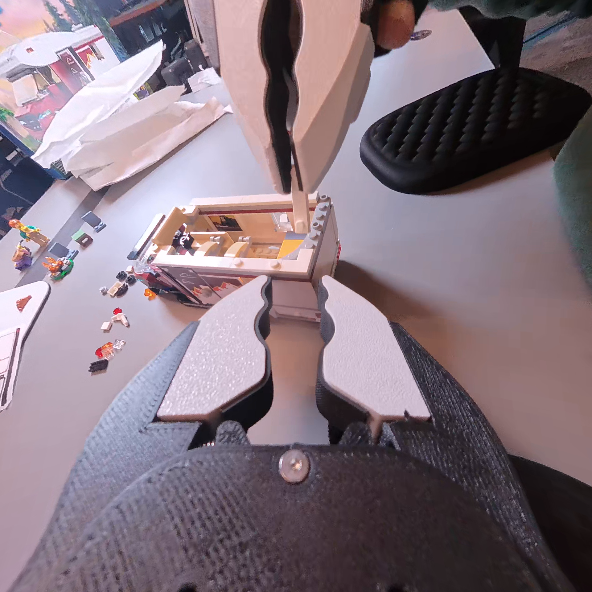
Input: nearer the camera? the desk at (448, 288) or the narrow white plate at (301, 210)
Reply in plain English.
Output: The narrow white plate is closer to the camera.
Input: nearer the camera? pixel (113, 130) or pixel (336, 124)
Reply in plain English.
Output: Pixel (336, 124) is closer to the camera.
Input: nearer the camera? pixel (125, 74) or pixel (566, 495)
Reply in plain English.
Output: Pixel (566, 495) is closer to the camera.
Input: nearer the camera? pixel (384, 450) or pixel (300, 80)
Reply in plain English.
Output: Pixel (384, 450) is closer to the camera.
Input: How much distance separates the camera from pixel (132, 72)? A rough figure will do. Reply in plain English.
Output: Close to 0.37 m.
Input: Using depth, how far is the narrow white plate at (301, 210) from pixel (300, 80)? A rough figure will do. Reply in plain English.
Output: Roughly 0.05 m in a straight line.
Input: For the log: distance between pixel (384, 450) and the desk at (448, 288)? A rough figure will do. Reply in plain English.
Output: Straight line: 0.16 m.
